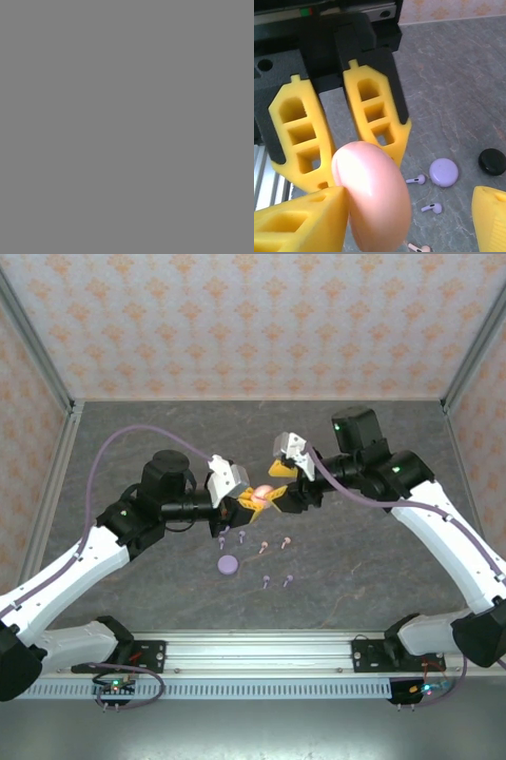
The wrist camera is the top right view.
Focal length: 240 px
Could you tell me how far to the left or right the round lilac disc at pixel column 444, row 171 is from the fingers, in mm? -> right by 57 millimeters
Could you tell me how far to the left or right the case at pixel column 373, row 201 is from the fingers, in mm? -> left by 13 millimeters
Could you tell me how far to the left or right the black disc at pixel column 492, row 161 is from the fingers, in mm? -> right by 141 millimeters
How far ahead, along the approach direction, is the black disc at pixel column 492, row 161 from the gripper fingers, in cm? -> 25.4 centimeters
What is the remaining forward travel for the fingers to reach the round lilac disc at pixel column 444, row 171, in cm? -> 24.0 centimeters
